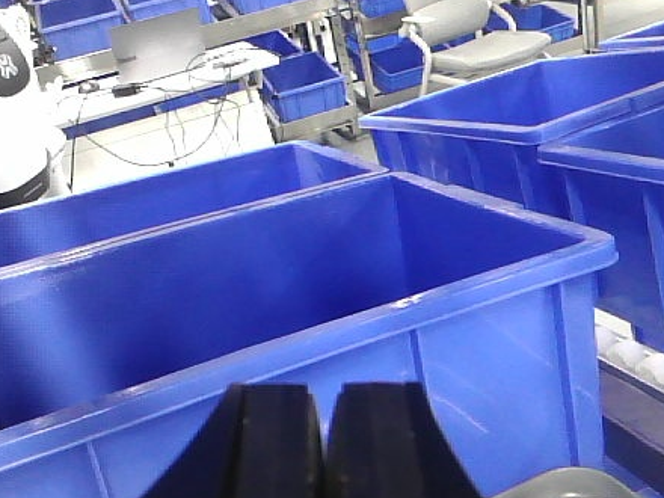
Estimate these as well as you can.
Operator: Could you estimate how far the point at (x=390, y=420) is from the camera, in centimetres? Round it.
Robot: 10 cm.
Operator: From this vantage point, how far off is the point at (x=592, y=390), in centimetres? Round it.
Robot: 53 cm.
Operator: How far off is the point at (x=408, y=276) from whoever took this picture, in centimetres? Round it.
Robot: 78 cm.
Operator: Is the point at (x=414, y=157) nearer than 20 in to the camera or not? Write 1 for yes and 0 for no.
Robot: 0
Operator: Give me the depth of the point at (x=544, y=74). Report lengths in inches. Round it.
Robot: 44 in.
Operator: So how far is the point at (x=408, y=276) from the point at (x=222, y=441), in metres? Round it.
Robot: 0.68 m.
